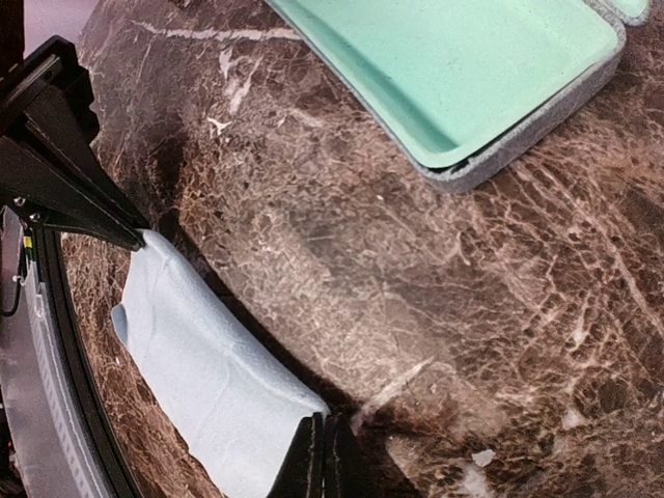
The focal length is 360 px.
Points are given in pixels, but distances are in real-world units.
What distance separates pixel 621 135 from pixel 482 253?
50 millimetres

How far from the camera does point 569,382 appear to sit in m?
0.067

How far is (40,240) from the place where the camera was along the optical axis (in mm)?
295

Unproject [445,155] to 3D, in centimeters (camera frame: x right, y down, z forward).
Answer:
(2.7, -2.0, 7.2)

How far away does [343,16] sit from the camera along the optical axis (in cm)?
11.2

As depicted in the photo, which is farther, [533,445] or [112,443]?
[112,443]

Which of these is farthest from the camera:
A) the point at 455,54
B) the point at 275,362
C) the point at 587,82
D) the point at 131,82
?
the point at 131,82

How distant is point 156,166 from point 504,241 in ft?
0.538

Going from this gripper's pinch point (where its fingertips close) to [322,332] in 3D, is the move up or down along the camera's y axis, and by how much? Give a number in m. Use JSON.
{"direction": "up", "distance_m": 0.027}

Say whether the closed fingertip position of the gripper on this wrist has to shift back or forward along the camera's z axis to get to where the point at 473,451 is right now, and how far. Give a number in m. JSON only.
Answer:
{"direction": "back", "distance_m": 0.017}

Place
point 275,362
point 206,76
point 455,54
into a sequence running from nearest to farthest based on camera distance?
point 455,54 < point 275,362 < point 206,76

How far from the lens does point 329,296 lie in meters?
0.105

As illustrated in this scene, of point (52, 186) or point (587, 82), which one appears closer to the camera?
point (587, 82)

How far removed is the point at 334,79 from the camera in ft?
0.373

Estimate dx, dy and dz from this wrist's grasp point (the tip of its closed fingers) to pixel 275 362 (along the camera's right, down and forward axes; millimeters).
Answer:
(-15, -16, 15)

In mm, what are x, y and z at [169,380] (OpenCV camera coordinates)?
(-67, 57, 140)

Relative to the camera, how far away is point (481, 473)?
0.074 metres

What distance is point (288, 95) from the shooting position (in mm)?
124

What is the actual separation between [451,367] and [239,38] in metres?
0.163

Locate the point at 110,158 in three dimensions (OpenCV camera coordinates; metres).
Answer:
(-0.143, -0.062, 0.207)

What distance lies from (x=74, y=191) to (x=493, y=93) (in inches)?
6.02

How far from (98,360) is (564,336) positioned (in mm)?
237

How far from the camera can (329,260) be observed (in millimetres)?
106

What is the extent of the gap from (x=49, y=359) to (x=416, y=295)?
31.8 cm

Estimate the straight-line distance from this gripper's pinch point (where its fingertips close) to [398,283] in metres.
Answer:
0.047

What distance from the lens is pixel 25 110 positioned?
10.5cm

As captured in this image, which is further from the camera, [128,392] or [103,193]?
[128,392]
